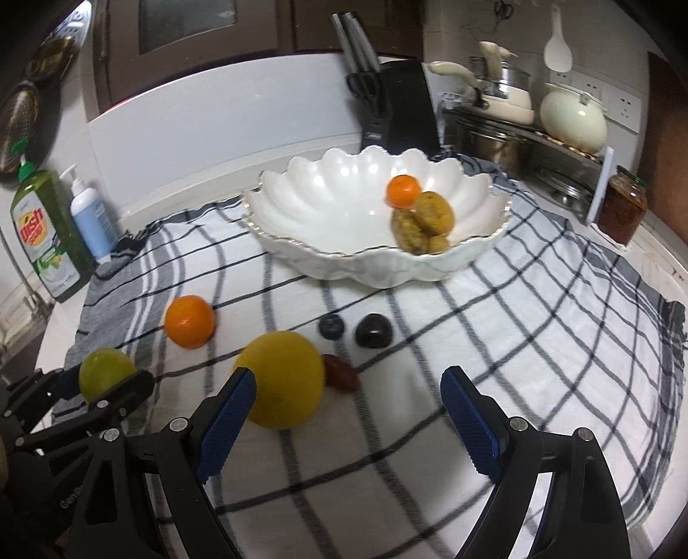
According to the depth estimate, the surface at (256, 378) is 12.5 cm from the camera.
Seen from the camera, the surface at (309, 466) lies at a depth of 13.4 cm.
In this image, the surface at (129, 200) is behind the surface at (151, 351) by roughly 14.5 cm.
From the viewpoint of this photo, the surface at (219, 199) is 42.2 cm away.
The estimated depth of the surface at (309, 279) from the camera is 25.3 cm.
